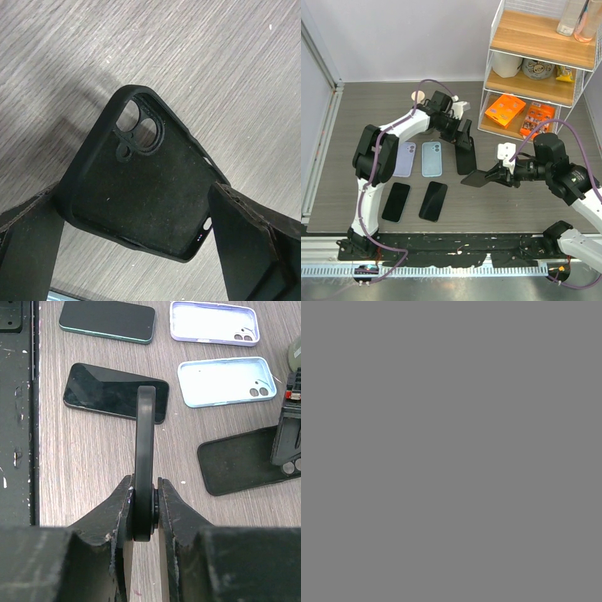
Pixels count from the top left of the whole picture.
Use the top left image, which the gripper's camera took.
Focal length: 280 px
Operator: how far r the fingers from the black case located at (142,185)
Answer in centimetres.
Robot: 0.4 centimetres.
